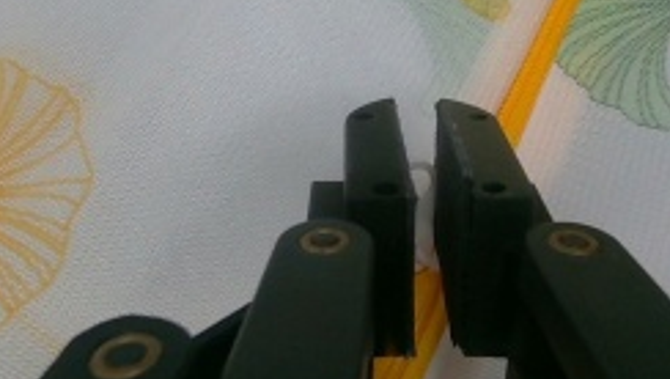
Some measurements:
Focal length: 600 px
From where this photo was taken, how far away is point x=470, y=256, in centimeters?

Maybe 7.8cm.

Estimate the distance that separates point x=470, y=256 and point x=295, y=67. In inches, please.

Around 2.2in, point to point.

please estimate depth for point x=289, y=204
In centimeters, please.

Depth: 11.2cm.

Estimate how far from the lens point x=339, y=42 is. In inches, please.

I'd estimate 4.7in.

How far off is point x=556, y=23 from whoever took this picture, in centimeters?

Depth: 12.2cm.

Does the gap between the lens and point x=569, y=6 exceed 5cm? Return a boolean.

true

